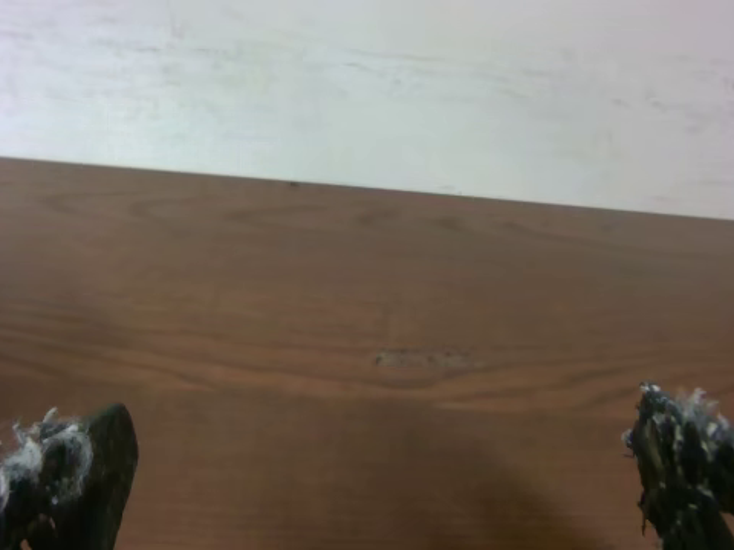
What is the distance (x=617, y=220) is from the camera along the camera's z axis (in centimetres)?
59.6

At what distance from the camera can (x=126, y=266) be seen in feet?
1.414

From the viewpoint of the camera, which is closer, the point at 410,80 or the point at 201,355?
the point at 201,355

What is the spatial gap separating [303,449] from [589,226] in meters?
0.440

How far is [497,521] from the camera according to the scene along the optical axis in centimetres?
26.1

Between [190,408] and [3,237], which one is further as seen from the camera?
[3,237]

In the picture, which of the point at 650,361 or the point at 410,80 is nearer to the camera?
the point at 650,361

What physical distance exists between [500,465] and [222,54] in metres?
0.493

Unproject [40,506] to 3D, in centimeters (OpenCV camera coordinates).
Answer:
(-4.5, 3.2, 6.8)

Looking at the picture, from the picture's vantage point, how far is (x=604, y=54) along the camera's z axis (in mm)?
531

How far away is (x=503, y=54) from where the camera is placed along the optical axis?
1.752 ft

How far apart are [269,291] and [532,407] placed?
22.4cm

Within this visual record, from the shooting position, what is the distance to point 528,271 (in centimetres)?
47.9

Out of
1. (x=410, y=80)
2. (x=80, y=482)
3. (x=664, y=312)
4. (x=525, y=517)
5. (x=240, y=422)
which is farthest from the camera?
(x=410, y=80)

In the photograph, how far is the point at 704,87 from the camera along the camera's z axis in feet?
1.789

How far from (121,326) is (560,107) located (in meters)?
0.502

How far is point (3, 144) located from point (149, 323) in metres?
0.405

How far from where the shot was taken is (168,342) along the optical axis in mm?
356

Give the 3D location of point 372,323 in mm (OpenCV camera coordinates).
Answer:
(4, 38, 393)

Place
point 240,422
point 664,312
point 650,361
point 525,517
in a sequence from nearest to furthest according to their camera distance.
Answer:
point 525,517 → point 240,422 → point 650,361 → point 664,312

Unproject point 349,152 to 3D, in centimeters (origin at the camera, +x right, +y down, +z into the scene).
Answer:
(-2.1, -14.7, 59.3)

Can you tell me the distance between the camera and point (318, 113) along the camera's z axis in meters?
0.570

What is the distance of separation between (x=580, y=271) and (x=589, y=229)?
4.18 inches
